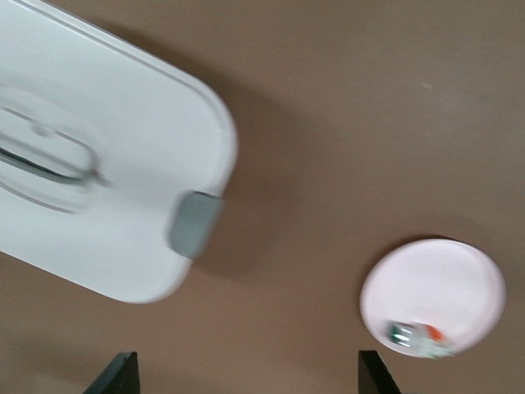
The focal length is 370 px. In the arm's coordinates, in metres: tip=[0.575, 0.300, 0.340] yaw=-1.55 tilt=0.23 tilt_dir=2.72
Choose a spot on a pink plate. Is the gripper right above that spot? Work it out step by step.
Pink plate: pixel (433, 296)
Spot straight below the gripper: (287, 182)
Offset right in the picture ≈ 0.208 m
Offset up in the picture ≈ -0.160 m
Picture right, in the arm's axes = (cos(yaw), sin(yaw)) = (cos(-1.55), sin(-1.55)) = (0.021, -1.000)
Picture up, in the arm's axes = (-sin(yaw), cos(yaw)) = (1.000, 0.021)
Move = offset right · picture right + offset up · picture up = 0.208 · (0.021, -1.000) + (-0.160) · (1.000, 0.021) = (-0.156, -0.211) m
New position = tip + move = (0.575, 0.300) + (-0.156, -0.211) = (0.419, 0.089) m
Distance to move = √((-0.156)² + (-0.211)²) = 0.262 m
Lined up (within 0.02 m)? 0.262 ≥ 0.02, so no
